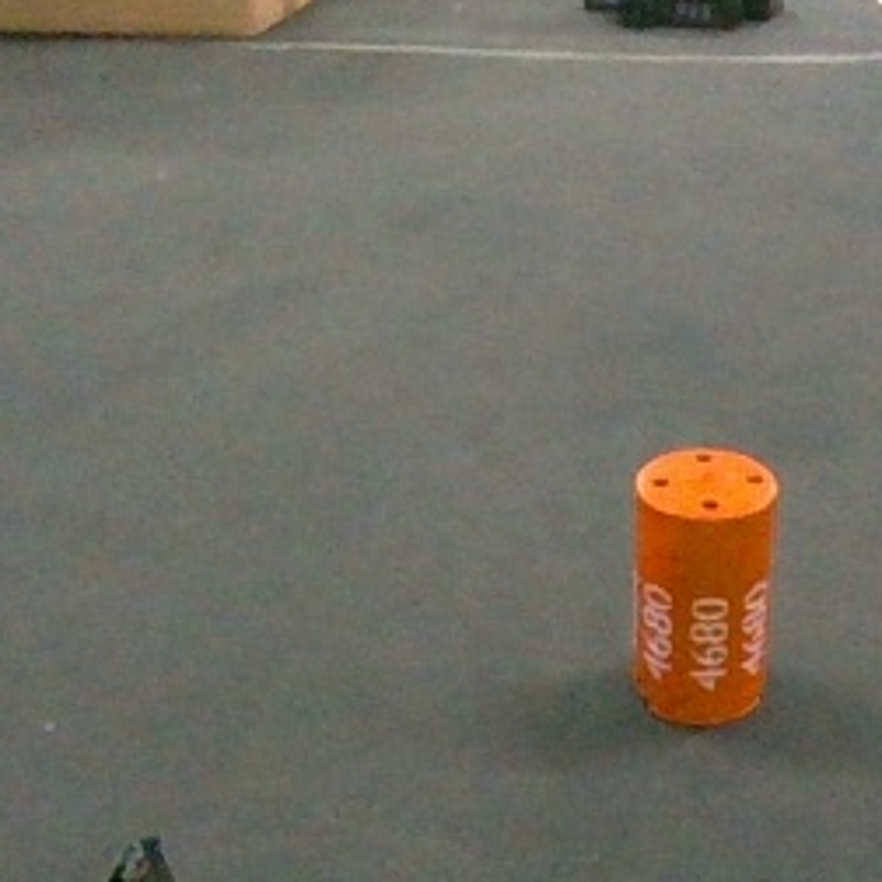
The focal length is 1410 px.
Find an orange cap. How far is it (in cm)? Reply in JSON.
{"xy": [708, 586], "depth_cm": 43.2}
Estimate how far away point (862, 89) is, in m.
1.322
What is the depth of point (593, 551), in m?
0.557
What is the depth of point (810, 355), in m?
0.752
